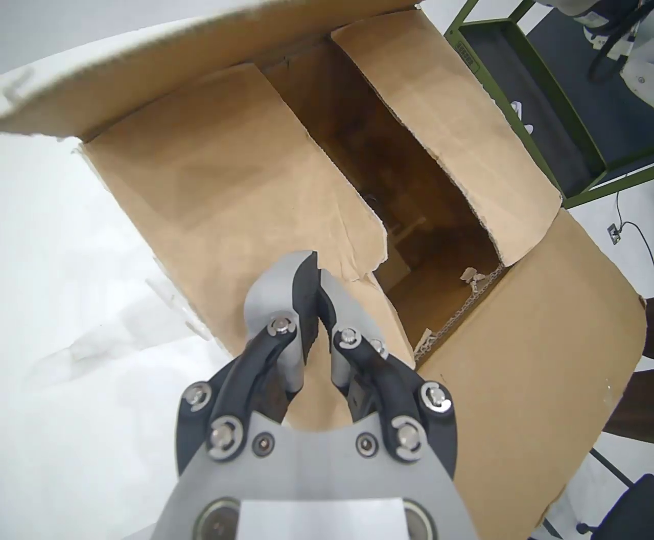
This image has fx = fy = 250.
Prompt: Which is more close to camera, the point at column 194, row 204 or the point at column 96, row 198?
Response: point at column 194, row 204

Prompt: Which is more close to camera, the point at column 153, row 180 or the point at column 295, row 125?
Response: point at column 153, row 180

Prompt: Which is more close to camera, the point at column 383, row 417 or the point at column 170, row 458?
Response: point at column 383, row 417

